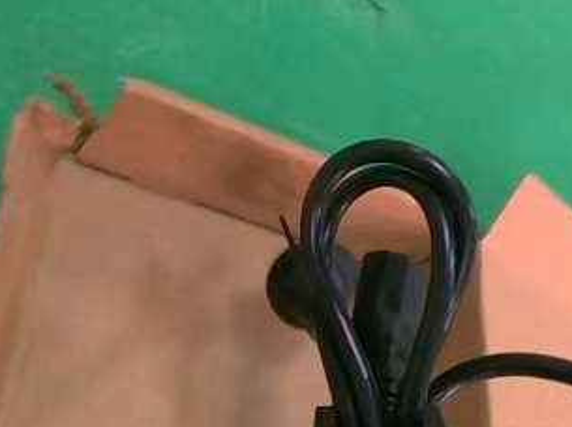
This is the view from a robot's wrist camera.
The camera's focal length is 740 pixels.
Q1. Which of pixel (149, 208) and pixel (304, 38) is at the front, depth-wise?
A: pixel (149, 208)
B: pixel (304, 38)
A1. A

Q2. I need the depth offset of pixel (396, 47) relative to pixel (29, 53), please.
A: 13.6 cm
B: 28.2 cm
A2. A

Q3. Which object, pixel (400, 68) or pixel (314, 161), has more distance to the camera?
A: pixel (400, 68)
B: pixel (314, 161)
A3. A

Q4. Calculate the distance from pixel (304, 38) to pixel (149, 208).
A: 61.7 cm
B: 14.8 cm
C: 30.2 cm
A4. B

Q5. Is pixel (473, 424) more than 70 cm from where the picture was taken?
A: No
B: Yes
A5. A

